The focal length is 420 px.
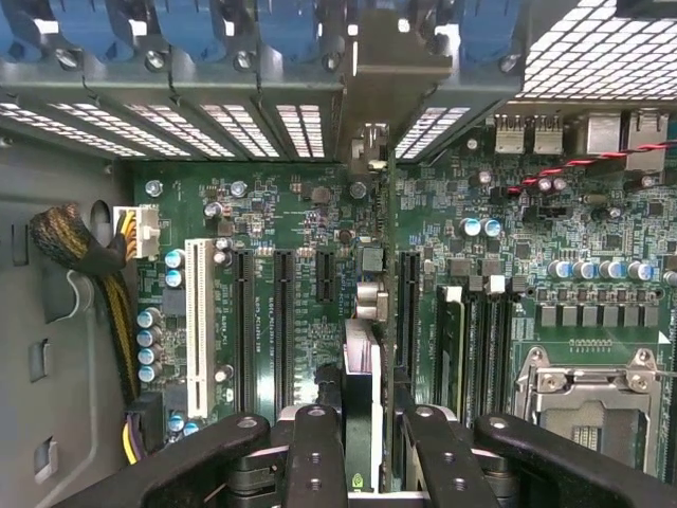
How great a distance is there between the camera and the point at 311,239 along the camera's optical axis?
0.205 m

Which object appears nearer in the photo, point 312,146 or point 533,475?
point 533,475

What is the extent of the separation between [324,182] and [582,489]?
15.7 centimetres

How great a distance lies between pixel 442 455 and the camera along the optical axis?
3.41 inches

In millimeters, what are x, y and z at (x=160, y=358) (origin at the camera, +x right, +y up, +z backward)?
(-88, -49, -206)

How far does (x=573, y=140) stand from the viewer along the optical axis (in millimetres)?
188

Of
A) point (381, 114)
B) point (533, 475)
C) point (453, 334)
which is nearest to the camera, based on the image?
point (533, 475)

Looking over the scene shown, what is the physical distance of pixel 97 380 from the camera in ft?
0.606

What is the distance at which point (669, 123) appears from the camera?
18.6 centimetres

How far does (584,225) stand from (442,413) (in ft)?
0.478

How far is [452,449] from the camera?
89mm

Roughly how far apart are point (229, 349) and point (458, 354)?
4.36 inches

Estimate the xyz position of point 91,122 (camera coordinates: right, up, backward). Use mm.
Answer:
(-75, 42, -127)

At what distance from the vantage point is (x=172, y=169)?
201 mm

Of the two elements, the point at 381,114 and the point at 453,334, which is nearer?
the point at 381,114

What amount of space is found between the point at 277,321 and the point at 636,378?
0.593 feet

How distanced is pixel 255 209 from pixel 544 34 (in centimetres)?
13.8

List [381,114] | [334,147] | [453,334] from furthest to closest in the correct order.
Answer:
[453,334], [334,147], [381,114]

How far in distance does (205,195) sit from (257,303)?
59mm

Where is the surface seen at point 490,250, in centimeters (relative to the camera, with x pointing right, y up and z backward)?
(7.6, 0.4, -20.6)

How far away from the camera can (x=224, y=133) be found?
144 mm

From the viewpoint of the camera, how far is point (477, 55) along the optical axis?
9.1 cm
